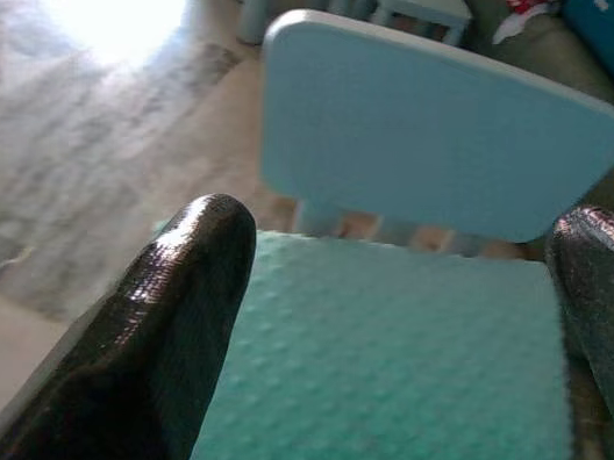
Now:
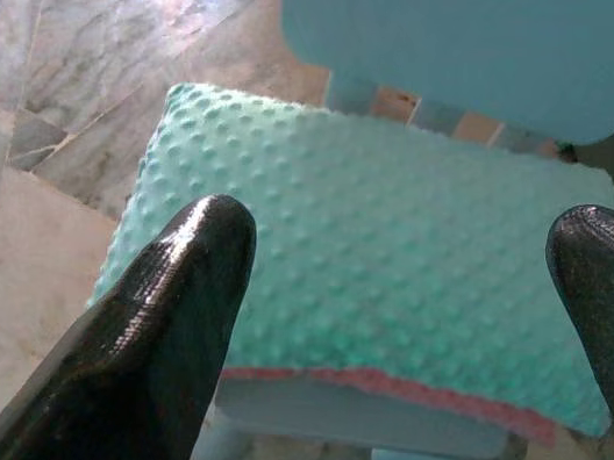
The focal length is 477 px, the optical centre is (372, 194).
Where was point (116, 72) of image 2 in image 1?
[75, 178]
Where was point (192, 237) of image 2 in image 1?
on the gripper
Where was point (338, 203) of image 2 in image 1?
[324, 329]
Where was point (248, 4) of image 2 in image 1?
[202, 100]
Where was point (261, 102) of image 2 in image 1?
hidden
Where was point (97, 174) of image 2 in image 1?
[59, 285]
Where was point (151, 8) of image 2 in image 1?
[107, 111]
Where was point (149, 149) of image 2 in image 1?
hidden
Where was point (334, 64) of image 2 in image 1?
[307, 195]
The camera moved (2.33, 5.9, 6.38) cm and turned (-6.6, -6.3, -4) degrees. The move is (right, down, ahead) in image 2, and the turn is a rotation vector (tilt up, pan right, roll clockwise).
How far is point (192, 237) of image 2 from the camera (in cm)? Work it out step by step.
In image 1: it moves with the camera, so can't triangulate
Estimated depth ~ 8.0 cm
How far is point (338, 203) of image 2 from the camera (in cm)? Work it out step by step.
In image 1: (324, 329)
Lens distortion: small
With the camera's turn undone = (324, 329) rotated by (6.6, 6.3, 4) degrees = (370, 269)
Disparity in y = 269 - 203 = 66 px
Pixels from centre = 269 - 194 = 75 px
Depth = (focal length * move down - pixels from centre * move ahead) / disparity = (477 * 5.9 - 75 * 6.38) / 66 = (2814.3 - 478.5) / 66 = 2335.8 / 66 = 35.4 cm
